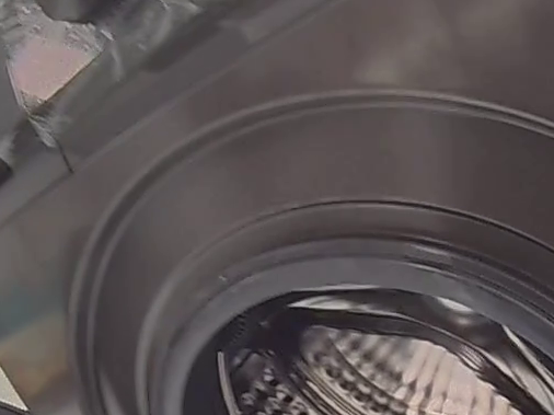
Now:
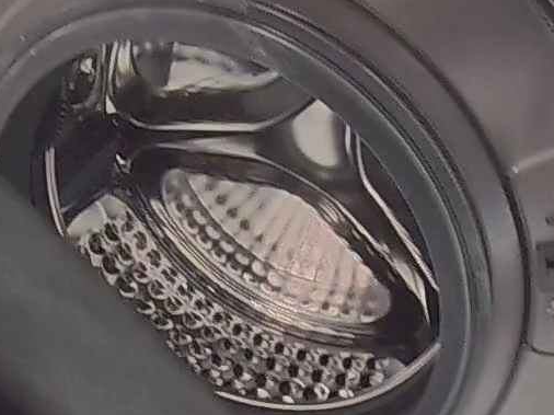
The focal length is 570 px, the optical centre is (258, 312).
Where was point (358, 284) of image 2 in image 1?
[498, 414]
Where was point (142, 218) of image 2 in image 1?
[290, 378]
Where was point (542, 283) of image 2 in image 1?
out of view
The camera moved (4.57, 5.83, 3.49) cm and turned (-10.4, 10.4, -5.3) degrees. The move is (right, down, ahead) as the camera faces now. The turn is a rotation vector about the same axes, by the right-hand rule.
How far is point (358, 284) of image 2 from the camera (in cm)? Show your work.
In image 1: (498, 414)
Lens distortion: too large to triangulate
Estimated depth ~ 62.1 cm
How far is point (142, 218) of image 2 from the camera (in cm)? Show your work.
In image 1: (290, 378)
Lens distortion: small
With the camera's turn undone = (290, 378) rotated by (10.4, -10.4, 5.3) degrees = (185, 272)
Disparity in y = 272 - 218 = 54 px
Pixels from centre = 272 - 312 = -40 px
Depth = (focal length * move down - pixels from centre * move ahead) / disparity = (570 * 5.83 - (-40) * 3.49) / 54 = (3323.1 - (-139.6)) / 54 = 3462.7 / 54 = 64.1 cm
